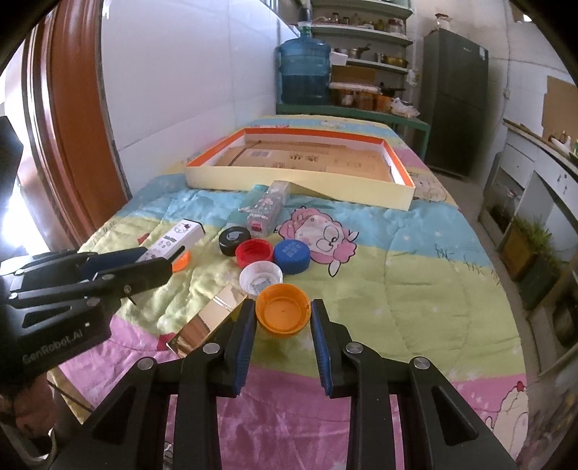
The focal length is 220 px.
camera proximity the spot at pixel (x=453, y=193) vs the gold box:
the gold box
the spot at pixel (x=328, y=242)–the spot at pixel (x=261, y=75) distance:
884 millimetres
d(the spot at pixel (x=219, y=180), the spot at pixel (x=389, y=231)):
214 millimetres
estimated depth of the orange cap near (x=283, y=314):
119 millimetres
